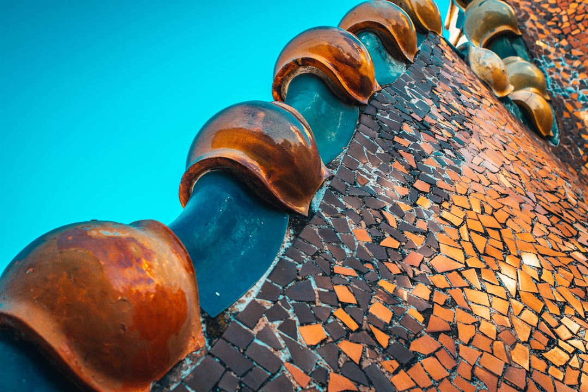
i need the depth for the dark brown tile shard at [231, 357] 1.47 m
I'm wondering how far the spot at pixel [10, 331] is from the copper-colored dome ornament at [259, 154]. 0.69 m
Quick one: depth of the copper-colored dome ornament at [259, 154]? 1.74 m
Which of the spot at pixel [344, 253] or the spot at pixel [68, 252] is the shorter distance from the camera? The spot at pixel [68, 252]
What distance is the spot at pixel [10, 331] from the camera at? 1.30 m
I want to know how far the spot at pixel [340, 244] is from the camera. 1.79 m
